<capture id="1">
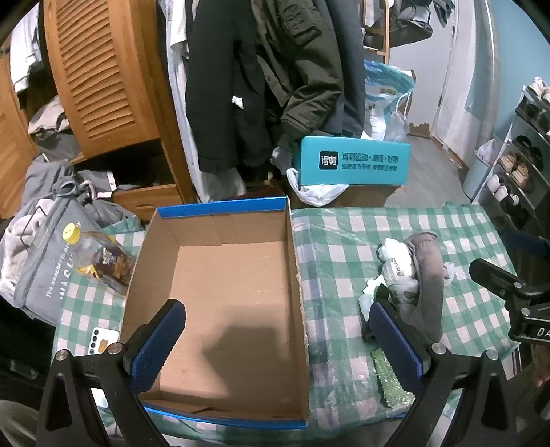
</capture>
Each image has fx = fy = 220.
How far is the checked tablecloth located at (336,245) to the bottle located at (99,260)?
40.9cm
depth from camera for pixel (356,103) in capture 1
Depth: 49.8cm.
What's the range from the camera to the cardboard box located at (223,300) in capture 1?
It's roughly 34.9cm from the lens.
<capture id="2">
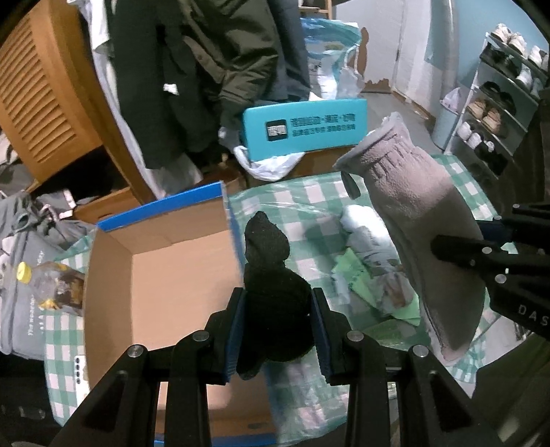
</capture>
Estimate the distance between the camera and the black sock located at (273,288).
11.3cm or so.
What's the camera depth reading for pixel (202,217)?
The camera is 32.7cm from pixel (202,217).
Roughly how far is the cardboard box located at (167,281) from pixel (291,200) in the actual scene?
About 25.5cm apart.
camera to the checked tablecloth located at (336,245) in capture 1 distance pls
Roughly 40.6cm from the viewpoint.
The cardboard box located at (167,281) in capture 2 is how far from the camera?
33.0cm from the camera.
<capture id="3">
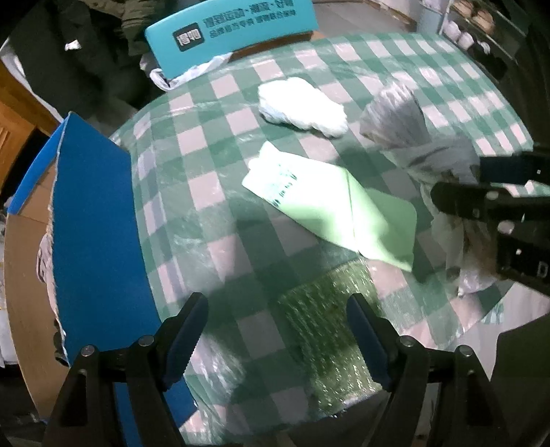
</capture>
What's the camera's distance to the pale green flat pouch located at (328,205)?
That's 19.1cm.
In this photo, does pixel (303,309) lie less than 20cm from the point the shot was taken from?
Yes.
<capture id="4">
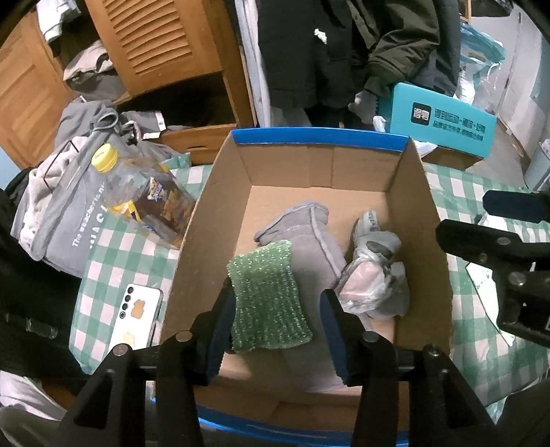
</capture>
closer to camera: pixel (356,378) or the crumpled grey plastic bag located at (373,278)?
Pixel (356,378) is nearer.
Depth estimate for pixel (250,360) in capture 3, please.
Approximately 15.4cm.
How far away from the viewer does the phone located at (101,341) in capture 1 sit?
The depth is 28.1cm.
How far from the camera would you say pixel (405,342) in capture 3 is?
That's 6.4cm.
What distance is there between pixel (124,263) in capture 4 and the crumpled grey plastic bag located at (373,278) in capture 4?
Around 38.0cm.
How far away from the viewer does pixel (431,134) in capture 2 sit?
Looks like 115.1cm.
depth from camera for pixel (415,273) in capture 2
Somewhere near 15.0cm.
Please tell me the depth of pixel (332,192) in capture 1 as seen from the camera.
Maybe 59.7cm.
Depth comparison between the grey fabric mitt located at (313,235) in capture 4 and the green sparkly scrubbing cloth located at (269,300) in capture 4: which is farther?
It's the grey fabric mitt.
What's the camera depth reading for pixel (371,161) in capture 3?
About 20.6cm.
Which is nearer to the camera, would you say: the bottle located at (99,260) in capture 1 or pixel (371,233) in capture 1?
It's the bottle located at (99,260) in capture 1.
